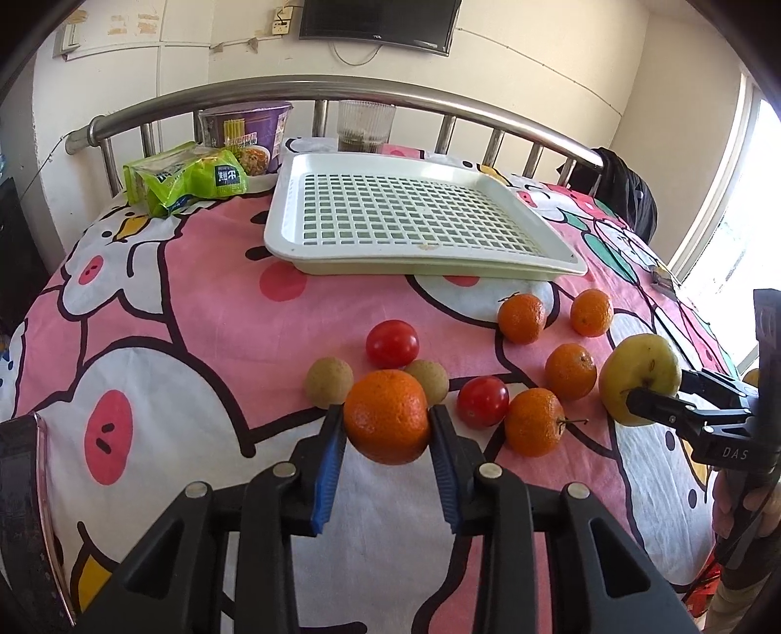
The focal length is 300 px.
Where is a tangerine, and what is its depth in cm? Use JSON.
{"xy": [385, 415], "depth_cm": 9.9}
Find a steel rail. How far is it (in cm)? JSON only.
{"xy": [341, 87], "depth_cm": 44.6}
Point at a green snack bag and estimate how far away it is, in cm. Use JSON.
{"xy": [195, 176], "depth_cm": 24.6}
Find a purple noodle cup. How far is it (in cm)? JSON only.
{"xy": [244, 130], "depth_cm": 27.7}
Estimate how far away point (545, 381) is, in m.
0.198
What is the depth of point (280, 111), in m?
0.291
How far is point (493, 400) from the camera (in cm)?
15.2
